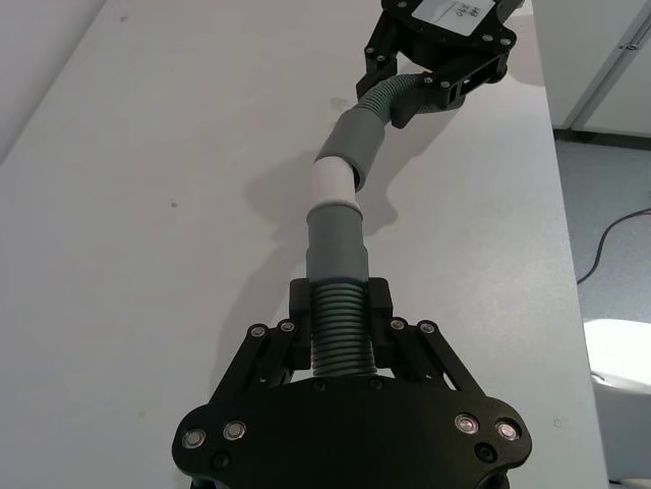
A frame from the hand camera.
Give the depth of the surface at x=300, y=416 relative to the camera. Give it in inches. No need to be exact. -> 4 inches.
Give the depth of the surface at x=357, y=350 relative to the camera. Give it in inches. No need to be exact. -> 6 inches.
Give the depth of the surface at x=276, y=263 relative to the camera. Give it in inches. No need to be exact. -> 11 inches.
